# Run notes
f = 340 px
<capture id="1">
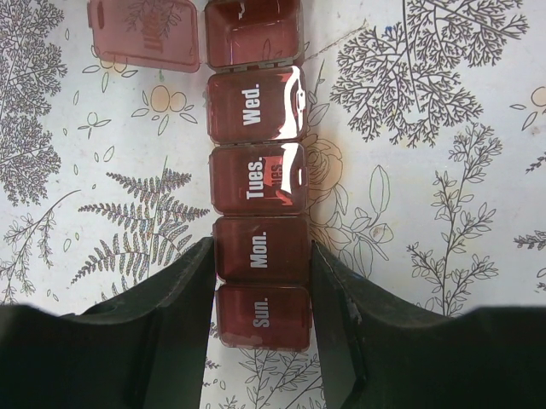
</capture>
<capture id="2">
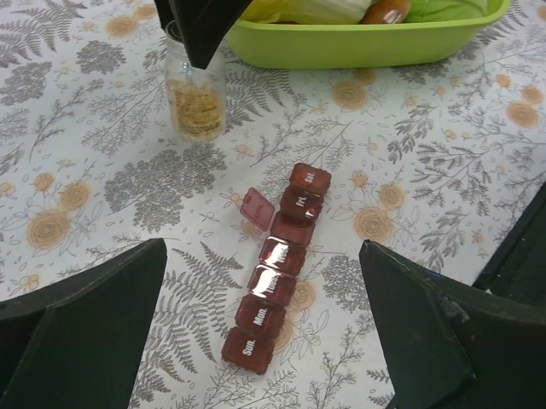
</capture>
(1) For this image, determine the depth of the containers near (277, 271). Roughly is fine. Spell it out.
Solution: twelve inches
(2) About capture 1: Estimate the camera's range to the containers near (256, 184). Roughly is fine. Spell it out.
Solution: five inches
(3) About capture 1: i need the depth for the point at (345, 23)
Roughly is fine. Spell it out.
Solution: five inches
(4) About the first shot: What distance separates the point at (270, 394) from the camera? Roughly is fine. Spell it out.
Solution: seven inches
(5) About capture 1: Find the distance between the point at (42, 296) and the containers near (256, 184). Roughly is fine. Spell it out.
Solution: six inches
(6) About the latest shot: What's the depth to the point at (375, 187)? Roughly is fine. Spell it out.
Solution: fourteen inches
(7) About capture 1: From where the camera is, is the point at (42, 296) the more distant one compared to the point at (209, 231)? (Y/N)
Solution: Y
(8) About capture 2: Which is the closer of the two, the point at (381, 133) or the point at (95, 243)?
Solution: the point at (95, 243)
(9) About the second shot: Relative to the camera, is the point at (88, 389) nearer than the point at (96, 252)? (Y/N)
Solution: Y
